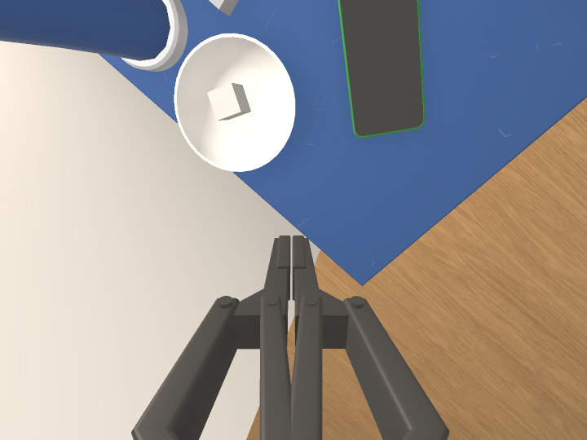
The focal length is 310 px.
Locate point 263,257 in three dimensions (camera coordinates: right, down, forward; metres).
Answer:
(-0.063, 0.080, 0.667)

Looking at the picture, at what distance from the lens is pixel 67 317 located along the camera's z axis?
0.341 meters

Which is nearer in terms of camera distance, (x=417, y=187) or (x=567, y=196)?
(x=417, y=187)

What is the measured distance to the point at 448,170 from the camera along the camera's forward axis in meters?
0.325

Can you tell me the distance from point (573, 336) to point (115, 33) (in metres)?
1.536

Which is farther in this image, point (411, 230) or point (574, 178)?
point (574, 178)

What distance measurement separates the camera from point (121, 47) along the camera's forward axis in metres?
0.287

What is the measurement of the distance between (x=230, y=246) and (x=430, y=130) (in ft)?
1.394

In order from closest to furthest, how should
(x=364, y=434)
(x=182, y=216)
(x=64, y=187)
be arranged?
(x=64, y=187), (x=182, y=216), (x=364, y=434)

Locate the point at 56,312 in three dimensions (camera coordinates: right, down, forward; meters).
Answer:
(-0.254, 0.099, 0.337)

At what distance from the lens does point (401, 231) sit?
1.171ft

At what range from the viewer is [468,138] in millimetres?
311

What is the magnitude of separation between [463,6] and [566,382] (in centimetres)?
148.6

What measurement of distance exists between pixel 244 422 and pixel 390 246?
27.9 centimetres

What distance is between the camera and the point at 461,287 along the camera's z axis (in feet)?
3.793

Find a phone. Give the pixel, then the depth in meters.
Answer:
(383, 65), 0.301 meters

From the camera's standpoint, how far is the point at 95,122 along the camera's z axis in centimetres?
62.2

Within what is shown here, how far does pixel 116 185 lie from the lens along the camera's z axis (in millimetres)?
535

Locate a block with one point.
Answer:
[229,101]

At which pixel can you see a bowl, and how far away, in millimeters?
(262, 92), 340 millimeters
